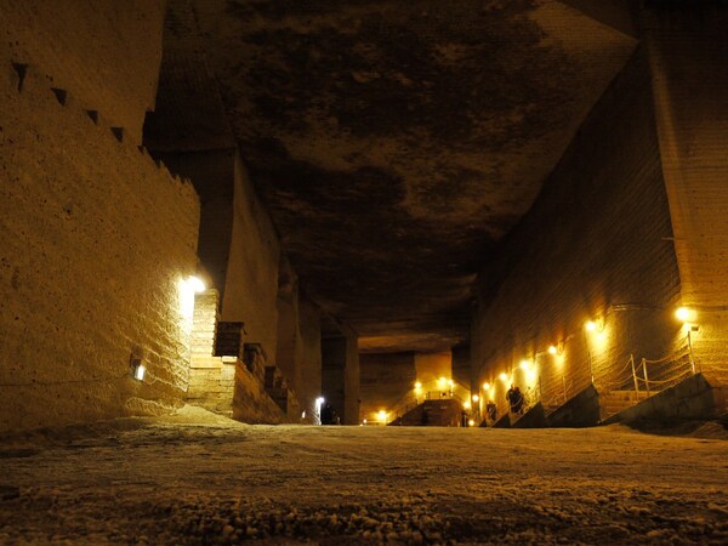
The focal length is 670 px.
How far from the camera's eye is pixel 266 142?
1606 cm

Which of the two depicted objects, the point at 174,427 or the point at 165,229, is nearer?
the point at 174,427

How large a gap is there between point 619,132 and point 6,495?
1303cm

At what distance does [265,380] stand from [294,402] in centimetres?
330

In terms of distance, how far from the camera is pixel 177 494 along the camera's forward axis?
3.65m

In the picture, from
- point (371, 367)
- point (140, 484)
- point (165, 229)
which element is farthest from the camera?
point (371, 367)

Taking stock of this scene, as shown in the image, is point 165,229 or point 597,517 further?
point 165,229

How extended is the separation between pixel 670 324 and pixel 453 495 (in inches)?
359

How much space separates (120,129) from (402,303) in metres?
20.8

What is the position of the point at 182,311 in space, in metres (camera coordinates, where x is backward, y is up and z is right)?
(-10.31, -0.59, -2.80)

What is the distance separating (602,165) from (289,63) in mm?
6981

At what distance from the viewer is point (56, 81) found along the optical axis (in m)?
7.20

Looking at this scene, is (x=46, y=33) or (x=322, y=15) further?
(x=322, y=15)

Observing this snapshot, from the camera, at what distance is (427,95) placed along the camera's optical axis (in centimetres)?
1445

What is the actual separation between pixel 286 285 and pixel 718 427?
54.4 ft

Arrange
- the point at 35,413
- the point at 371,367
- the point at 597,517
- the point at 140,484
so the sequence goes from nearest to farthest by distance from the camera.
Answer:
the point at 597,517, the point at 140,484, the point at 35,413, the point at 371,367

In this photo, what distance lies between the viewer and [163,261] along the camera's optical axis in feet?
31.2

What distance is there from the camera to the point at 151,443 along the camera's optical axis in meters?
6.41

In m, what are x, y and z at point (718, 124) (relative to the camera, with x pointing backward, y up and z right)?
(-12.42, 2.76, 6.60)

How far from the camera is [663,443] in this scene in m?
7.15

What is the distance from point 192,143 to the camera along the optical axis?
15.7 meters

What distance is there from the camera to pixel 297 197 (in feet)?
61.3

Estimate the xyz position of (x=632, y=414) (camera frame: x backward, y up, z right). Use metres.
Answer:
(-10.06, -2.13, 4.05)
